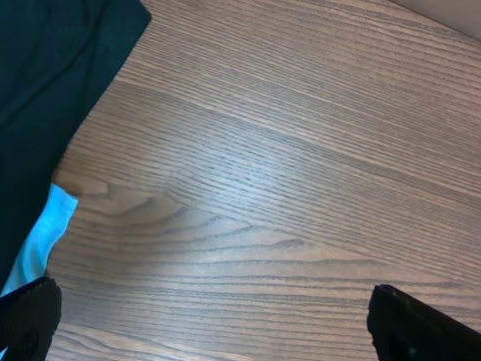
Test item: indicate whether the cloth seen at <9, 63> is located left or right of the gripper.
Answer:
Confirmed: left.
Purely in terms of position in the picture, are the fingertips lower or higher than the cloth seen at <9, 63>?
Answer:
In the picture, the fingertips appear lower than the cloth seen at <9, 63>.
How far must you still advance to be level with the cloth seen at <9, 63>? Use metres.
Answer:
0.190 m more.
